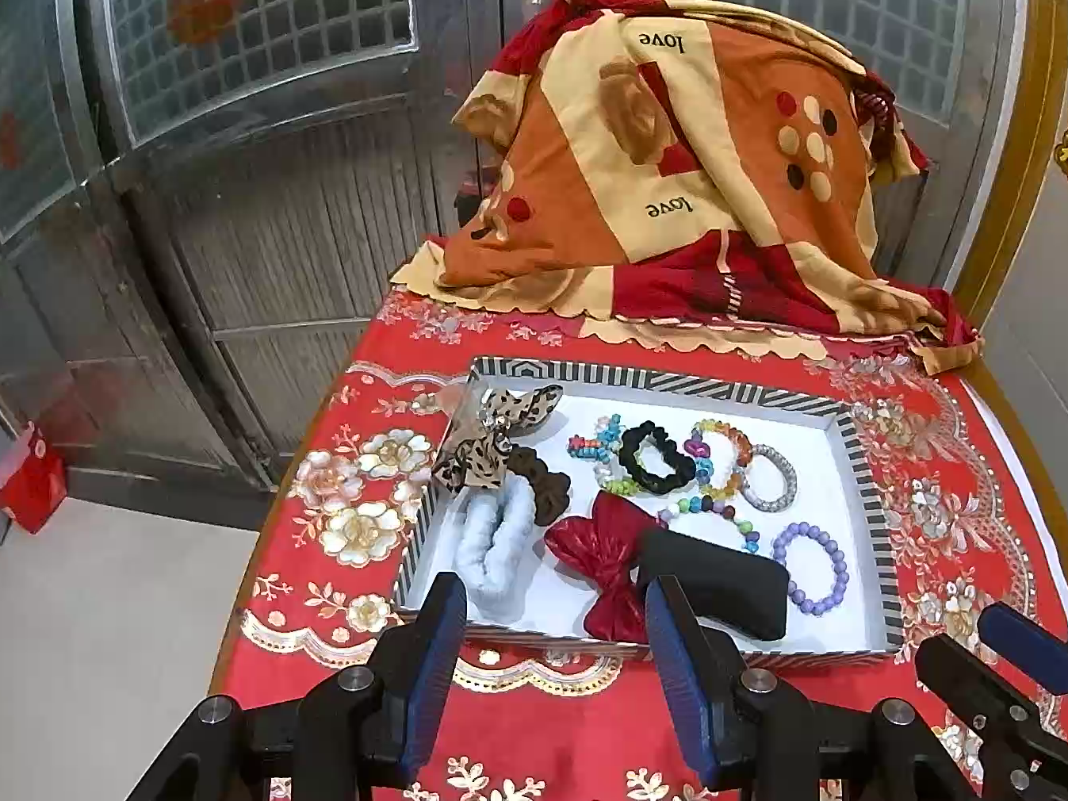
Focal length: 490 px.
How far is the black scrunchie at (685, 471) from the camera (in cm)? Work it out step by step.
True size ≈ 6.0 cm
Edge pixels: (627, 430), (679, 487)
Apparent size = √((679 - 627)² + (487 - 430)²) = 77 px
Depth = focal length × true size / apparent size = 490 × 6.0 / 77 = 38.2 cm
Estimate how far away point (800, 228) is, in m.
0.495
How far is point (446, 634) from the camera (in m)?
0.102
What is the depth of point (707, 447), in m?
0.387
